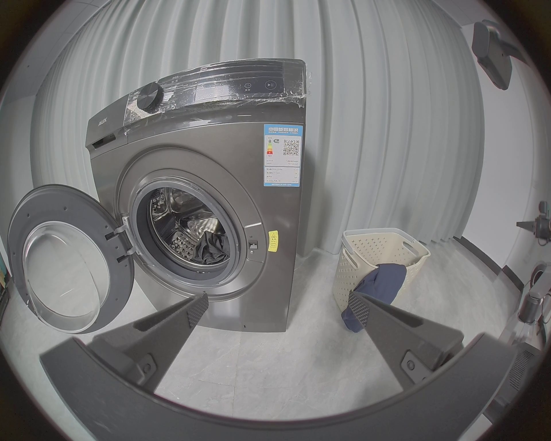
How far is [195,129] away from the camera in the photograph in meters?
0.219

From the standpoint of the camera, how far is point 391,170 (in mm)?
787

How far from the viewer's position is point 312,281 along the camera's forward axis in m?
0.800

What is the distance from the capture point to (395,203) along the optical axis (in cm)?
84.1

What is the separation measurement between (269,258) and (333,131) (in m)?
0.781

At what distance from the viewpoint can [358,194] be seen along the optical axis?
0.865m

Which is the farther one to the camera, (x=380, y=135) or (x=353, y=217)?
(x=353, y=217)

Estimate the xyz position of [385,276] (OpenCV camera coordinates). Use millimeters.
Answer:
(355, 180, 398)

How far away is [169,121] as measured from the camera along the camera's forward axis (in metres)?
0.208

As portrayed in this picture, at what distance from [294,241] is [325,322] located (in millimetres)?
516

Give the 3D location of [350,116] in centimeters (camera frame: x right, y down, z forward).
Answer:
(39.7, -55.3, 64.2)

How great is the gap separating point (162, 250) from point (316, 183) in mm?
756

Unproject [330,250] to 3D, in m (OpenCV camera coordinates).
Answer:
(0.387, 0.214, 1.012)

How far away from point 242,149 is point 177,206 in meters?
0.546

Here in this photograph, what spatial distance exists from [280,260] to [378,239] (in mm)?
602

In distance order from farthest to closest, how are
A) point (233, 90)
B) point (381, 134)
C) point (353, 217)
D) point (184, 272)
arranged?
point (353, 217), point (381, 134), point (184, 272), point (233, 90)

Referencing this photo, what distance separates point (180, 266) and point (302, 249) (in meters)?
0.730

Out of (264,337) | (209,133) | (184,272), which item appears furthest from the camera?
(264,337)

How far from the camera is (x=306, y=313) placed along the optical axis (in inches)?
24.47

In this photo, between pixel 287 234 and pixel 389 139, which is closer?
pixel 287 234

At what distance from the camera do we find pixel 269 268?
356mm

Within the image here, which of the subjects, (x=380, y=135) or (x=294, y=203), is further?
(x=380, y=135)

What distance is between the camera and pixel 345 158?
748 mm
